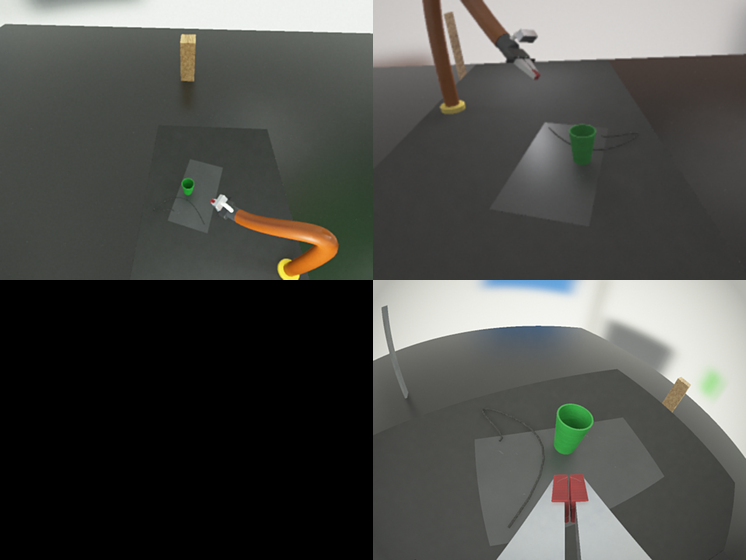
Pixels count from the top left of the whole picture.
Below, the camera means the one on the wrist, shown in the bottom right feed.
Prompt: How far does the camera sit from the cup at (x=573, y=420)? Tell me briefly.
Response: Estimated at 336mm.

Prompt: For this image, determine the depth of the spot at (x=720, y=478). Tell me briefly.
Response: 360mm.

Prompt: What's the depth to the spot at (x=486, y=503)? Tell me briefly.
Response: I'd estimate 230mm.

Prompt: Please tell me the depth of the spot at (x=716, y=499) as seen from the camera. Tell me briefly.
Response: The camera is 295mm from the spot at (x=716, y=499).

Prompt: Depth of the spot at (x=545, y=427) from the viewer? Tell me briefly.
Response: I'd say 382mm.

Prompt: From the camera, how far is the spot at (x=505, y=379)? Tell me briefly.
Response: Looks like 2022mm.

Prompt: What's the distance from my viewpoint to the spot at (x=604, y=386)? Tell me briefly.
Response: Roughly 586mm from the viewpoint.

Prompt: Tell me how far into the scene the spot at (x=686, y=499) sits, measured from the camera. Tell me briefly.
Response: That's 294mm.

